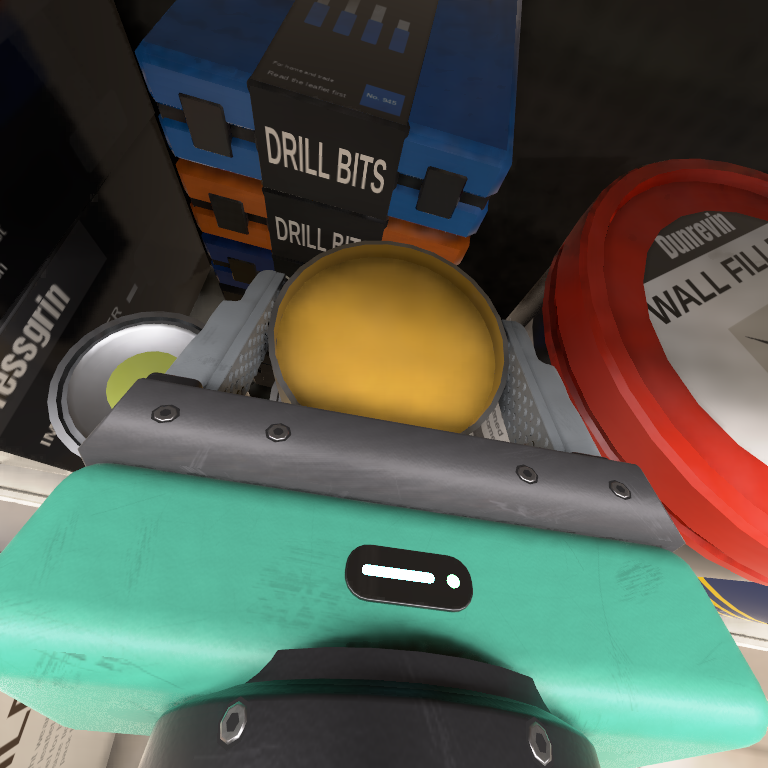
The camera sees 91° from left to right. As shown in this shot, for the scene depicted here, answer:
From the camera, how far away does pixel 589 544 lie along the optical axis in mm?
67

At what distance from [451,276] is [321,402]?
78 mm

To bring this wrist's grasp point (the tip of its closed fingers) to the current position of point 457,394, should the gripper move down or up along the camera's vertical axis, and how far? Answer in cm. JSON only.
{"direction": "down", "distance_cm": 3.3}

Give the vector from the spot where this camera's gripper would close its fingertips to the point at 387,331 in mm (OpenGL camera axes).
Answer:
(-2, -8, 13)

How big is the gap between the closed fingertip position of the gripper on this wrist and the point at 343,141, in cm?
11.3

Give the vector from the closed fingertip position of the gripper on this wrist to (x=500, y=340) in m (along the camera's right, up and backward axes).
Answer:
(0.042, -0.012, 0.014)

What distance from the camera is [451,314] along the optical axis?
0.157 meters

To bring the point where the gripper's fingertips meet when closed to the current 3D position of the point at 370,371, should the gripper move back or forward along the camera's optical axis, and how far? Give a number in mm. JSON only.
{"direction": "back", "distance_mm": 21}

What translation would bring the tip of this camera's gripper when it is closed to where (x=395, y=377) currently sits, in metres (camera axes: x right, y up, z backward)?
(0.001, -0.026, 0.021)

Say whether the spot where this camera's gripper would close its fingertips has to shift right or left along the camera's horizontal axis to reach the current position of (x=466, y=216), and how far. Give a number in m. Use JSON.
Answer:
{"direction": "right", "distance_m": 0.047}

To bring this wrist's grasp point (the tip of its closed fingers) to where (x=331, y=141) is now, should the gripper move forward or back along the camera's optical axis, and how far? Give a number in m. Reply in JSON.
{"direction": "forward", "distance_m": 0.043}

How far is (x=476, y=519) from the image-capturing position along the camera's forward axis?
0.223ft

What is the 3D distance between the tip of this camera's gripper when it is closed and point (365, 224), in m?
0.120

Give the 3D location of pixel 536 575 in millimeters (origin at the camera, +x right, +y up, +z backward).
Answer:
(24, -30, -60)

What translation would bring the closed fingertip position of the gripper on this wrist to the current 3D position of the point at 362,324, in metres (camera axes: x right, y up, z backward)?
(-0.012, -0.005, 0.014)

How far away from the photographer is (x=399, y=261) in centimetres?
16.4

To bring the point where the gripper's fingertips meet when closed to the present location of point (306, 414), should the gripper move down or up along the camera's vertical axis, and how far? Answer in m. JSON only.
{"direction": "down", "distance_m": 0.035}

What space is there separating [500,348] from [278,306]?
0.086m

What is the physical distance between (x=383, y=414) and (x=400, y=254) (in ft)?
0.234

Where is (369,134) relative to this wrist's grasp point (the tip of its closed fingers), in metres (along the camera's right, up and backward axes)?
(-0.011, 0.102, -0.036)
